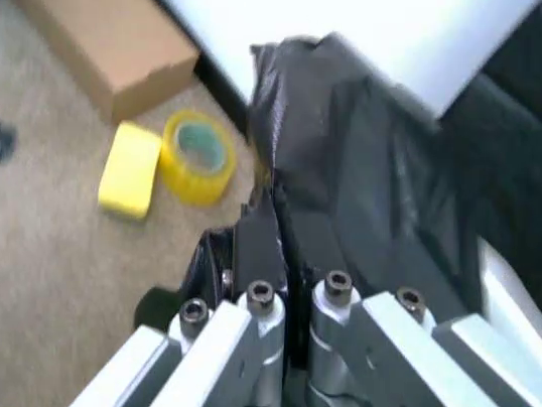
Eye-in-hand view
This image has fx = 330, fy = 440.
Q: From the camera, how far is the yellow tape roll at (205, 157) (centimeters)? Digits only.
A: 56.3
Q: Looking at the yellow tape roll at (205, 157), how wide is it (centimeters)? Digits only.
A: 11.9
